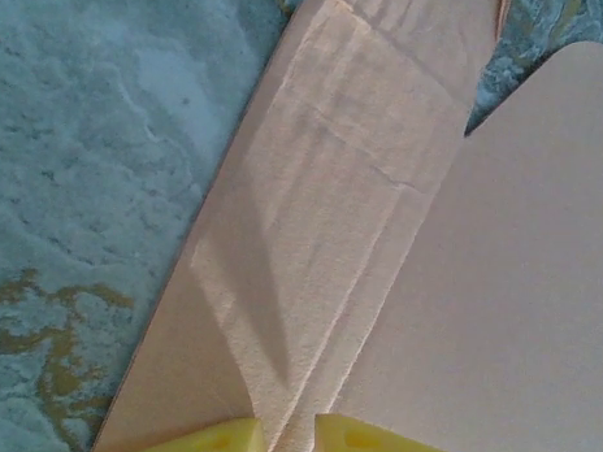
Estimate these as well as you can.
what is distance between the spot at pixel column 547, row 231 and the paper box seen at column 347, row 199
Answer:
About 0.057 meters.
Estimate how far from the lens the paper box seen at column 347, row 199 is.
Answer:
About 0.092 meters.
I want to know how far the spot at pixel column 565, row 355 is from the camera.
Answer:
About 0.134 meters.
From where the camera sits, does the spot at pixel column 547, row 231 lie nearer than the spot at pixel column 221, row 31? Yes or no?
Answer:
No.
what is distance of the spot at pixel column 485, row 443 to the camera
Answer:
About 0.125 meters.
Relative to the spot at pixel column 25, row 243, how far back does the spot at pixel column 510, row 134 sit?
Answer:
About 0.041 meters.
